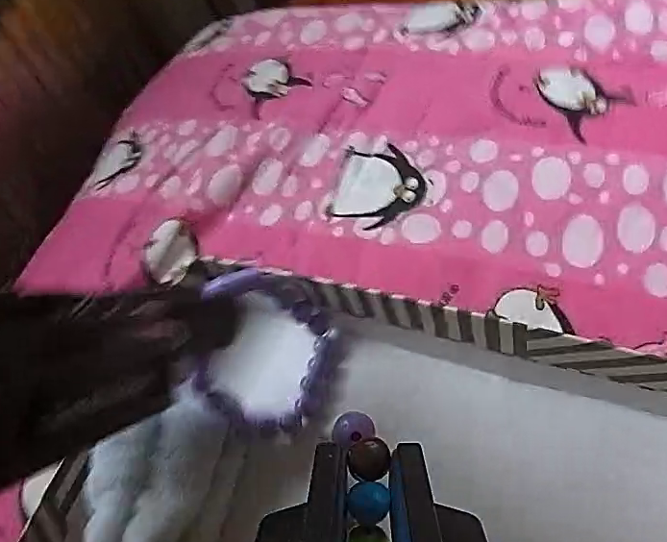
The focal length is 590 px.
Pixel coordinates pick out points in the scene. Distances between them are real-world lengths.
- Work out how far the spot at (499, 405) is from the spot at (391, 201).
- about 4.7 inches
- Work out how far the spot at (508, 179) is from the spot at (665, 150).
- about 3.1 inches
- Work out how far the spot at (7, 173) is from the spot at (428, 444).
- about 17.4 inches
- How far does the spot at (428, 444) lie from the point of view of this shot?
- about 8.3 inches
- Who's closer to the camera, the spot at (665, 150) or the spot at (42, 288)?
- the spot at (665, 150)
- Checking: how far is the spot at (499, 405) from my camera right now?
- about 8.3 inches
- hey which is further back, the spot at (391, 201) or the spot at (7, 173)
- the spot at (7, 173)
